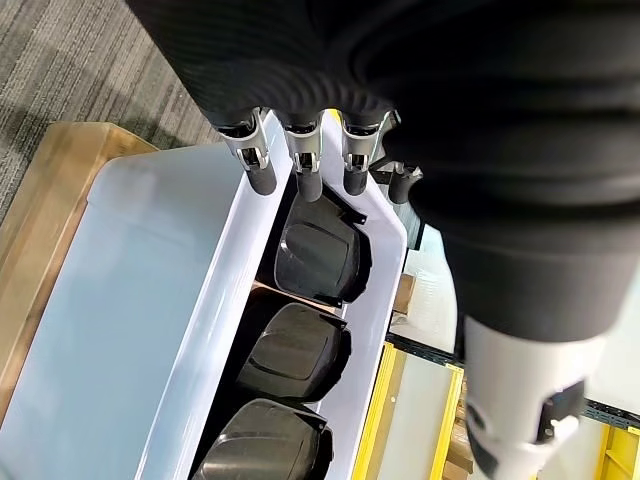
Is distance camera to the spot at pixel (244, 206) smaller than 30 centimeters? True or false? true
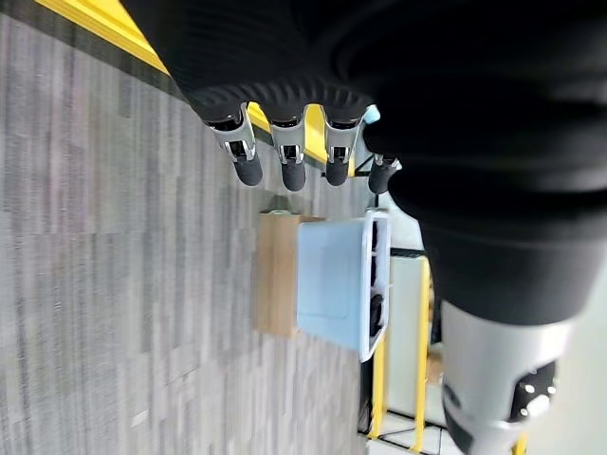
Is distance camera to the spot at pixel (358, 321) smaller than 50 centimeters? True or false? false
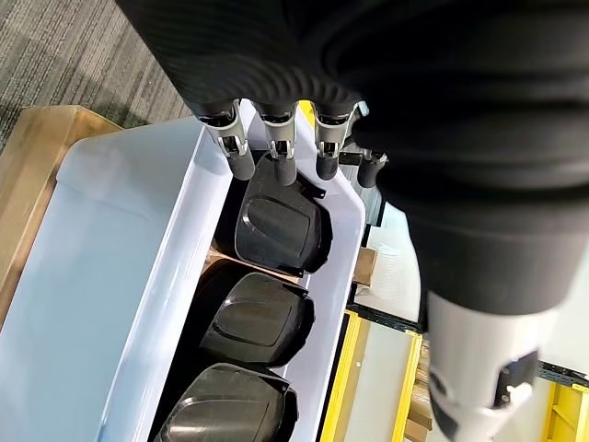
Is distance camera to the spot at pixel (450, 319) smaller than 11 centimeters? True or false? true
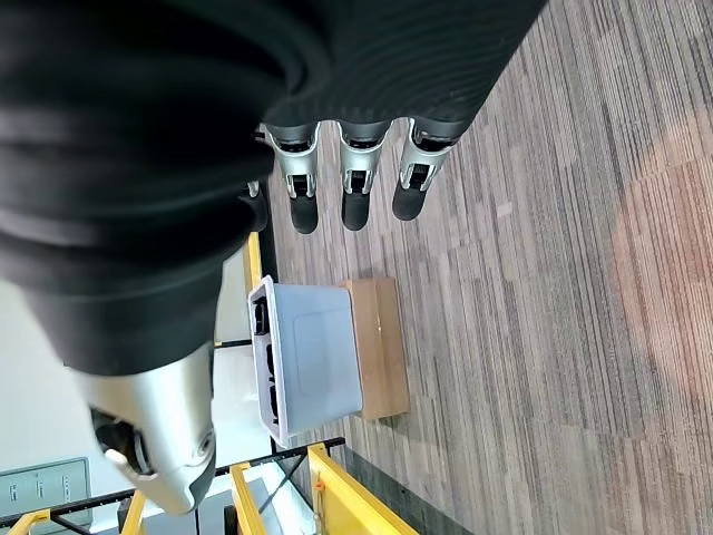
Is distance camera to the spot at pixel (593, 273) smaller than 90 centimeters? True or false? true
